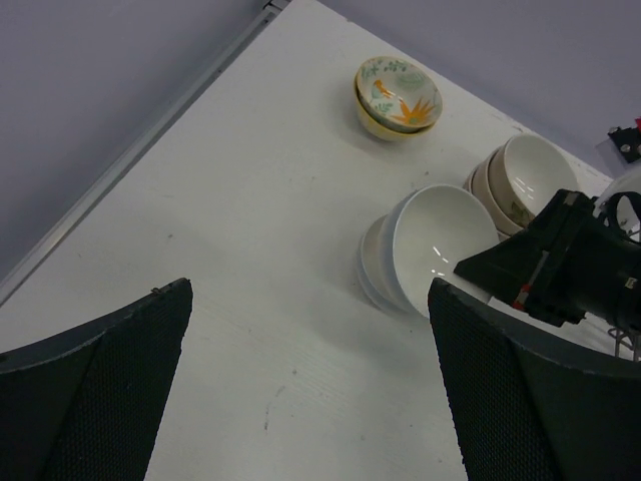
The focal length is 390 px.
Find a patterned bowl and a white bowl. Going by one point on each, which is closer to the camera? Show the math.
Patterned bowl: pixel (402, 97), depth ≈ 56.1 cm
White bowl: pixel (442, 225), depth ≈ 38.1 cm
Comparison: 38.1 < 56.1
Closer: white bowl
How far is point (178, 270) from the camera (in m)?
0.400
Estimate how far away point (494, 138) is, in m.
0.613
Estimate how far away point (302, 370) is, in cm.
39.2
